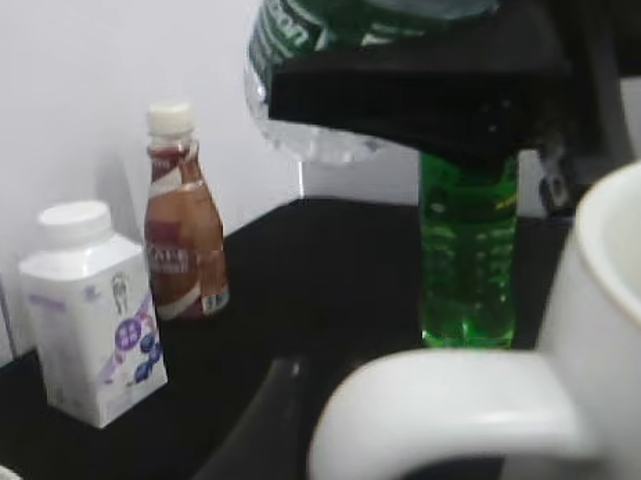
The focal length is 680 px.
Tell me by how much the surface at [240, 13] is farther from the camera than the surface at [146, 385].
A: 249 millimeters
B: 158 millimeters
A
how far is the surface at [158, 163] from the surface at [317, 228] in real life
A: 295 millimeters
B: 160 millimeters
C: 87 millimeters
B
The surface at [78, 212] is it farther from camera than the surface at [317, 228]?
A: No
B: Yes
A
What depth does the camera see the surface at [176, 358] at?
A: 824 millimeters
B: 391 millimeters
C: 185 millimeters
B
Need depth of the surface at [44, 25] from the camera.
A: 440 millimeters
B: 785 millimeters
A
